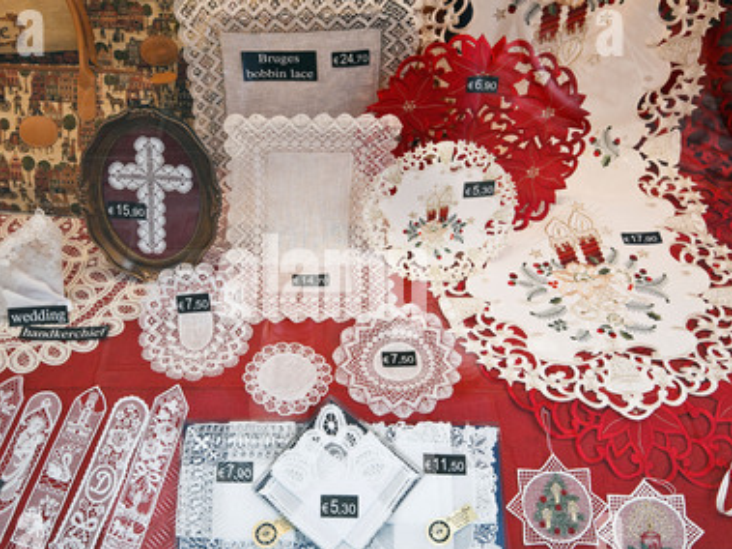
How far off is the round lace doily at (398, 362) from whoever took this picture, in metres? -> 1.426 metres from the camera.
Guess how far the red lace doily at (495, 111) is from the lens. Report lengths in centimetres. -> I'd estimate 154.2 centimetres.
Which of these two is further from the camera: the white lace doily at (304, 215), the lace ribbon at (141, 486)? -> The white lace doily lies farther out.
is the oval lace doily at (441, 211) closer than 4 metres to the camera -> yep
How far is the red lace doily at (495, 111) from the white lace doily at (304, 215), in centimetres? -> They're about 29.4 centimetres apart.
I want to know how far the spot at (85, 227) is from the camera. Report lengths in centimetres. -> Maybe 150.7 centimetres.
